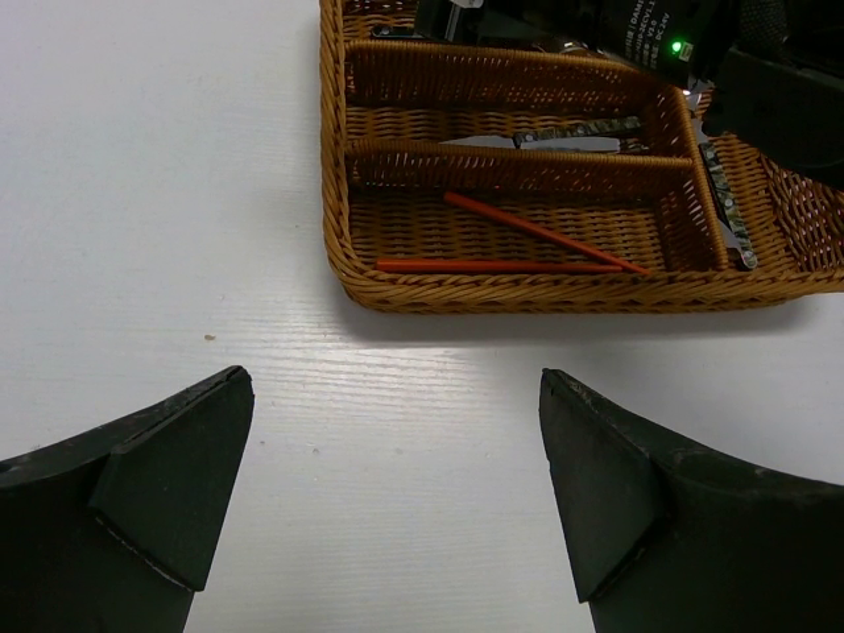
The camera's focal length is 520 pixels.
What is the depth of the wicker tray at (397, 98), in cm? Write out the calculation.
True size ≈ 19.4 cm
Edge pixels: (582, 58), (582, 311)
Size in the image = 311 − 58 = 253 px
Depth = focal length × true size / size in the image = 520 × 19.4 / 253 = 39.9 cm
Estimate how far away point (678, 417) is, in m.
0.376
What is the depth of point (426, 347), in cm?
36.5
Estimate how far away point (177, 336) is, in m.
0.344
